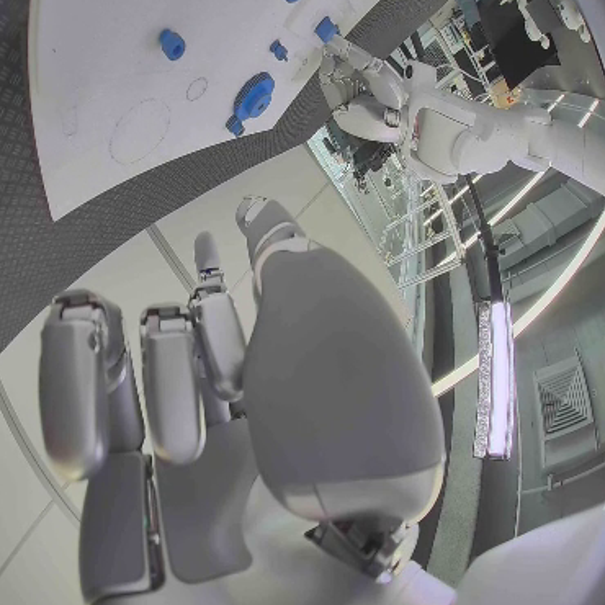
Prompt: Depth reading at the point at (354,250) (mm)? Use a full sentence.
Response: Seen from the camera, the point at (354,250) lies at a depth of 1236 mm.

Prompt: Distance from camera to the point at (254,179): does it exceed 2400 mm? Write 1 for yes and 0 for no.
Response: 0

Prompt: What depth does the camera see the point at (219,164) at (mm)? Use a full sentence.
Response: The point at (219,164) has a depth from the camera of 344 mm.

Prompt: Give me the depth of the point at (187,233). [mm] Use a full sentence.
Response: The camera sees the point at (187,233) at a depth of 1020 mm.

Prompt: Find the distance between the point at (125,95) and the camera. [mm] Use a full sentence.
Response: The camera is separated from the point at (125,95) by 95 mm.

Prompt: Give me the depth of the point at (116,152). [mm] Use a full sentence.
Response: The range from the camera to the point at (116,152) is 130 mm.

